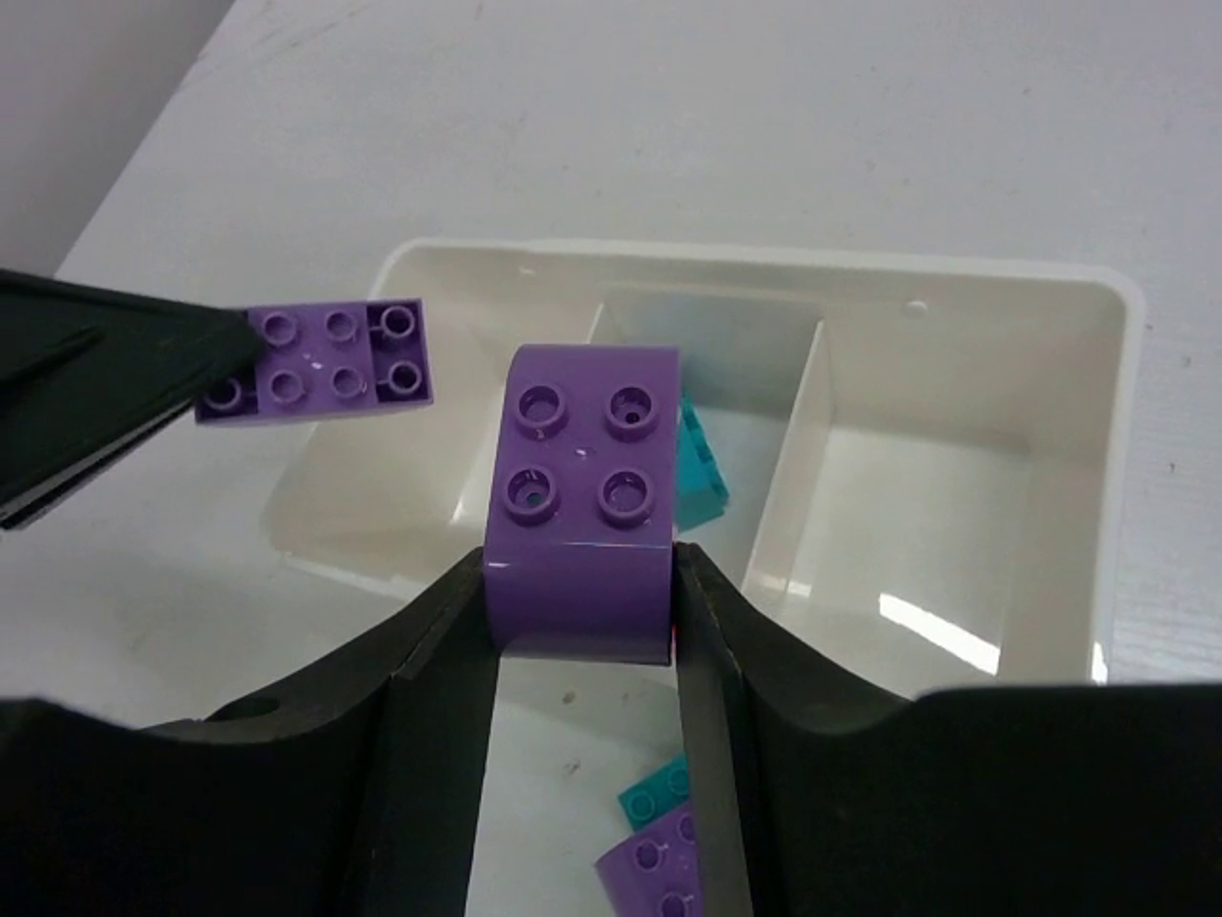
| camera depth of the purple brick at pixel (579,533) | 12.4 cm |
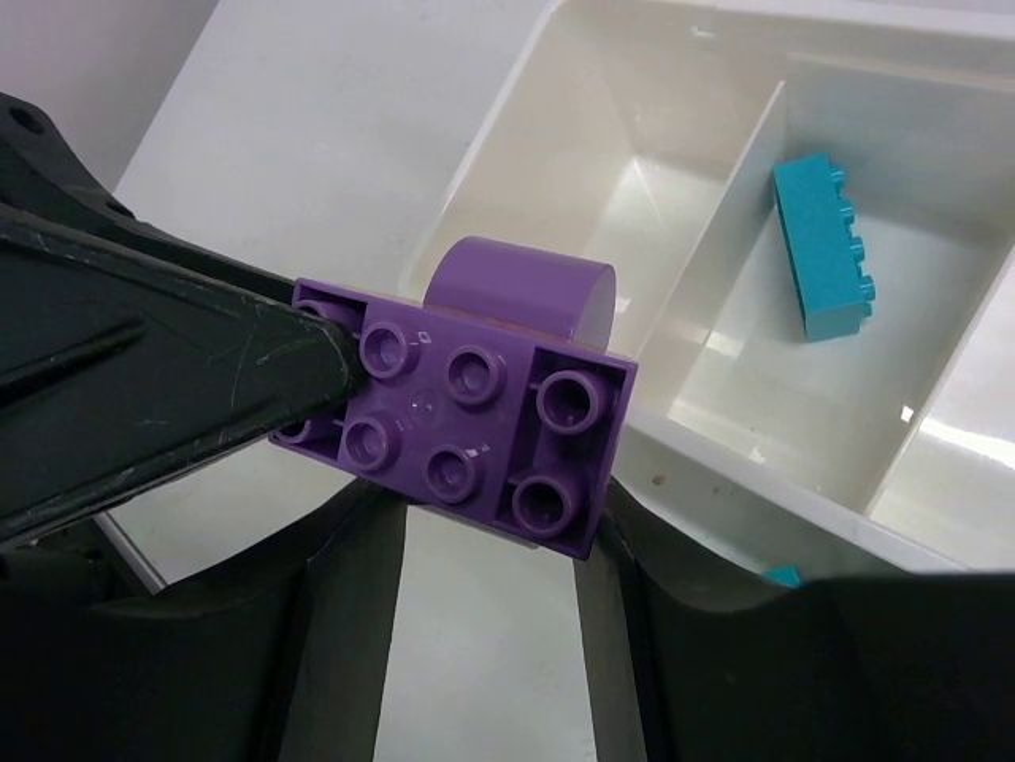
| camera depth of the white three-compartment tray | 23.4 cm |
